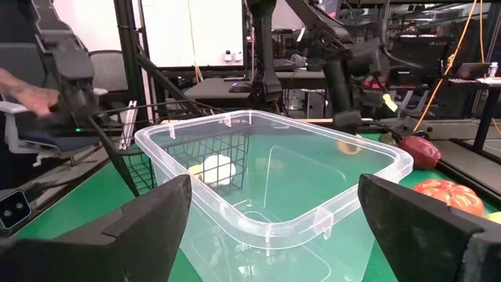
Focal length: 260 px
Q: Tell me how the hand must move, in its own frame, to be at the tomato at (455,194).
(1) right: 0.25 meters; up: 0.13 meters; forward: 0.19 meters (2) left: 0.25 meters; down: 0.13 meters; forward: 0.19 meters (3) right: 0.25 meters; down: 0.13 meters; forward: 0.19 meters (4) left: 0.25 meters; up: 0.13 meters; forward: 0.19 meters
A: 3
